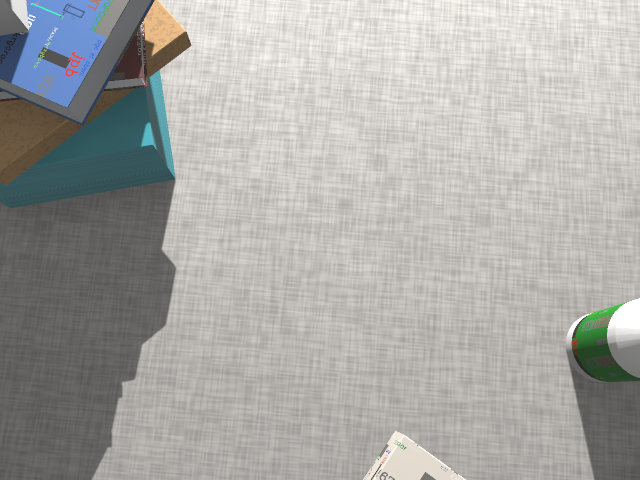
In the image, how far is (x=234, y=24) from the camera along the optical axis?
68.3cm

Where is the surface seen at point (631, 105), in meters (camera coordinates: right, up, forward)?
(0.304, 0.131, 0.663)

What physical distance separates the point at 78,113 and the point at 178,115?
16.2cm

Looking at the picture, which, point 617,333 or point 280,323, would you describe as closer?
point 617,333

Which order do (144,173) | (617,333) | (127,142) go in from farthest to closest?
(144,173)
(127,142)
(617,333)

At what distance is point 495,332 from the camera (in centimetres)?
61.4

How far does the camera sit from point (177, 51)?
56.9cm

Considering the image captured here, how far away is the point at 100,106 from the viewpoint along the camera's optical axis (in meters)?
0.554

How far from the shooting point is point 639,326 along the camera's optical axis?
0.493 m

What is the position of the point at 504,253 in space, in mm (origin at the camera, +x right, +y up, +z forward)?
(171, -13, 630)

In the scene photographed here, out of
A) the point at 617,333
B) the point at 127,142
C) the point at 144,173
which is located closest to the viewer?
the point at 617,333

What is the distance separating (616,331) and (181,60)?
1.529 ft

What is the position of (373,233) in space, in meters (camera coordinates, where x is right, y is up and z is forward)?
(0.050, 0.006, 0.634)

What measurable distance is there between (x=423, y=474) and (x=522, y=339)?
0.530 feet

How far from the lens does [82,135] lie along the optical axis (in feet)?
1.835

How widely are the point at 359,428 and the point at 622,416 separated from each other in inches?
9.11

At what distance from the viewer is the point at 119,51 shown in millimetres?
526

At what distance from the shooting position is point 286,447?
0.591m

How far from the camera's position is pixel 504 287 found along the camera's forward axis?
2.043 feet

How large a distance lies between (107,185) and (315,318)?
22.7 cm

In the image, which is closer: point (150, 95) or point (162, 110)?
point (150, 95)

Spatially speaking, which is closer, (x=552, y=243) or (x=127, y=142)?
(x=127, y=142)

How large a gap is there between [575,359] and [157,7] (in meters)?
0.465
